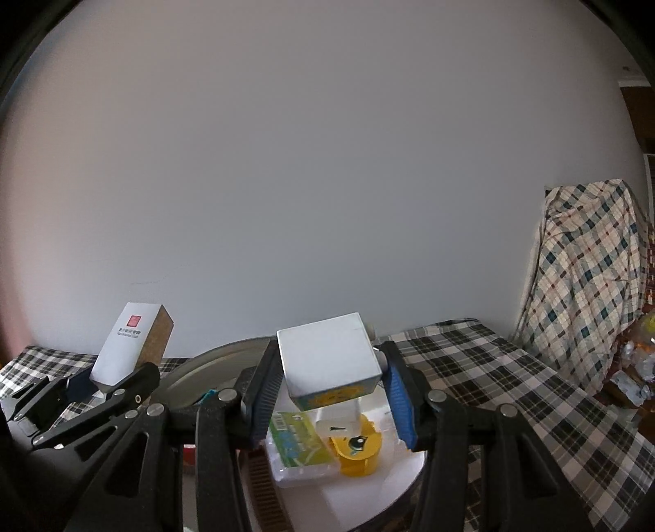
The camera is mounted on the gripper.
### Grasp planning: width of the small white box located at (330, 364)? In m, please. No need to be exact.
~0.04 m

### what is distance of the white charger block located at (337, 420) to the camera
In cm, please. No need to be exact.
~18 cm

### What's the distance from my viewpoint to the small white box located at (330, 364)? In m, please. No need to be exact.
~0.09 m

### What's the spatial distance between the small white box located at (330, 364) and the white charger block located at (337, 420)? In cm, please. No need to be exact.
~11 cm

